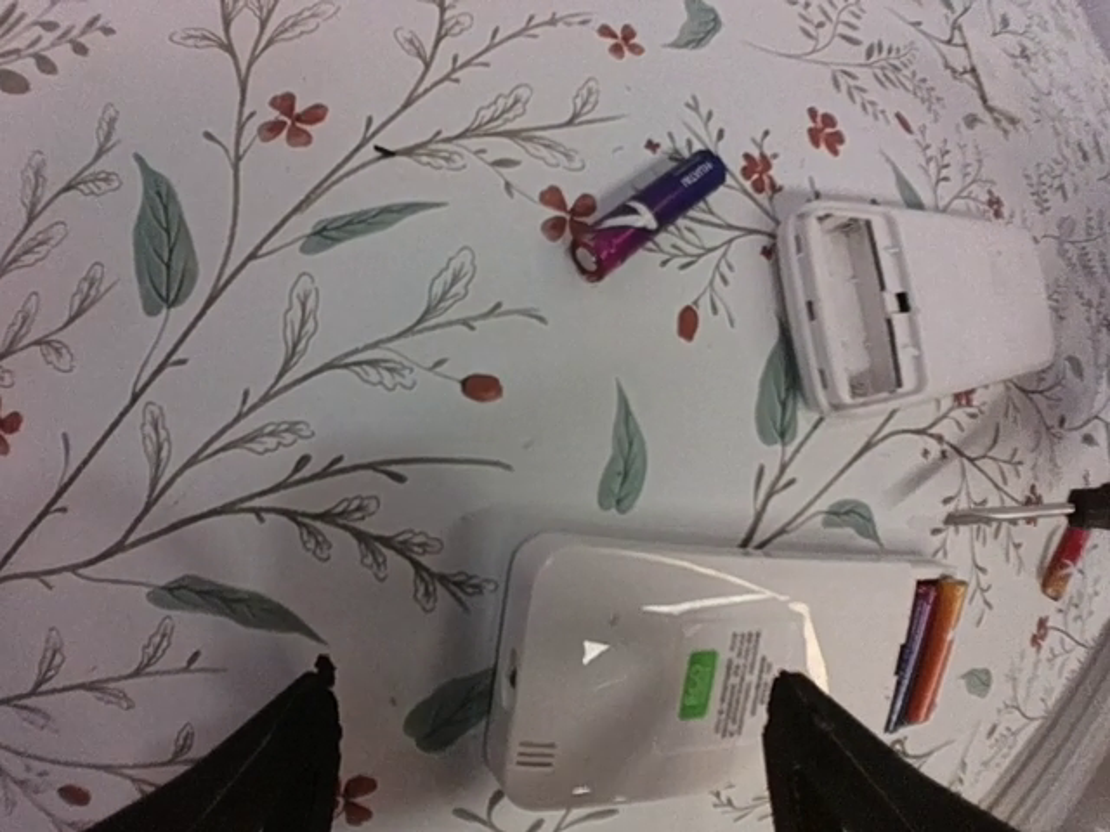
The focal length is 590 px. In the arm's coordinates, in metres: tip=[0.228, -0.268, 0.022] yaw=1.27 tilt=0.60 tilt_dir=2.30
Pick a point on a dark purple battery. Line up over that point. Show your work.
Dark purple battery: at (630, 226)
Where the gripper would land: (545, 700)
Error right in the picture ≈ 0.021 m
Error up in the picture ≈ 0.090 m
Picture right, in the arm's axes = (cos(yaw), sin(yaw)) = (cos(1.27), sin(1.27)) = (0.296, 0.955)
Picture up, in the arm's axes = (-sin(yaw), cos(yaw)) = (-0.955, 0.296)
Move = error right × picture right + error up × picture up = 0.021 × (0.296, 0.955) + 0.090 × (-0.955, 0.296) = (-0.080, 0.047) m
Goal = tip + move = (0.228, -0.268) + (-0.080, 0.047) = (0.148, -0.221) m
Distance to move = √((-0.080)² + 0.047²) = 0.093 m
Lined up already (within 0.02 m)? 0.093 ≥ 0.02, so no
